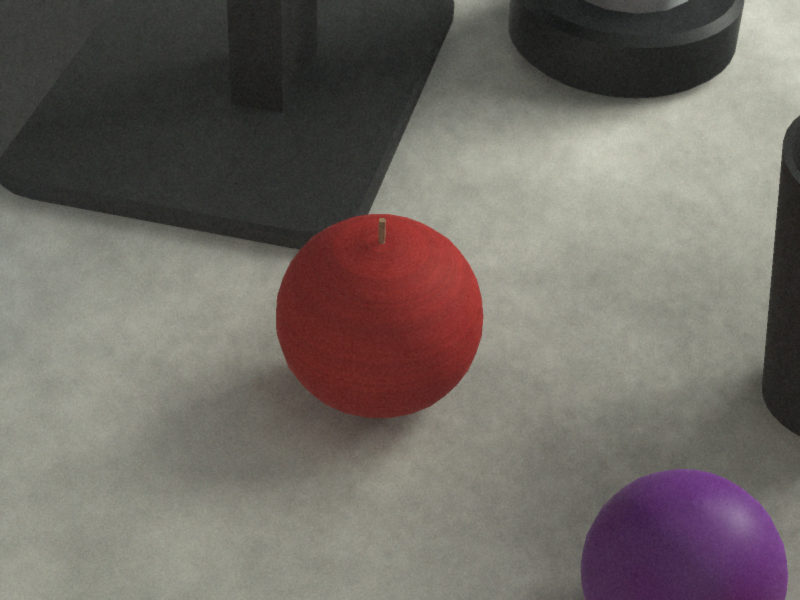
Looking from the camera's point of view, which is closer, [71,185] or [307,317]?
[307,317]

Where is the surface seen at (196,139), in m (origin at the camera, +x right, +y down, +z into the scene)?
(-0.091, -0.072, 0.774)

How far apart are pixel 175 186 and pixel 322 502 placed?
0.611 ft

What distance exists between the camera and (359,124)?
0.79 meters

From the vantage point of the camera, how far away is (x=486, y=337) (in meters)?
0.69

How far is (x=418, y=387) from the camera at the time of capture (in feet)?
2.04

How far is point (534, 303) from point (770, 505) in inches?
5.33

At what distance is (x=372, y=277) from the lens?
2.015 feet

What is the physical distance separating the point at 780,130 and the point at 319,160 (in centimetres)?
22.0

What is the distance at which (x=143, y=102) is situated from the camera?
2.605ft

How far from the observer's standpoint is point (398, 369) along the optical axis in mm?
616

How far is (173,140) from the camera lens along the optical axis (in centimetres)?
77.3

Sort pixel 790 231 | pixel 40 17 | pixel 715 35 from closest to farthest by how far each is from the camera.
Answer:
1. pixel 40 17
2. pixel 790 231
3. pixel 715 35

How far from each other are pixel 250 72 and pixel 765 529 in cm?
34.7

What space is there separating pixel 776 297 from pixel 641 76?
8.25 inches

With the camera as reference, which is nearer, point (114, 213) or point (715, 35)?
point (114, 213)

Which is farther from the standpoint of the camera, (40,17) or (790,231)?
(790,231)

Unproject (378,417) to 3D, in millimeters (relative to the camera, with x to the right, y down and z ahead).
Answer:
(-8, 44, 639)

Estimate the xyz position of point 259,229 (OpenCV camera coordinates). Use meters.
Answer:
(-0.059, -0.030, 0.729)

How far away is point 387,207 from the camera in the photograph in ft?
2.48

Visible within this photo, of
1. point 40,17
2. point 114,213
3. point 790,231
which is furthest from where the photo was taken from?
point 114,213

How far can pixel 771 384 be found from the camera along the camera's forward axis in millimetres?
659

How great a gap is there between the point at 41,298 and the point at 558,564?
0.24 m
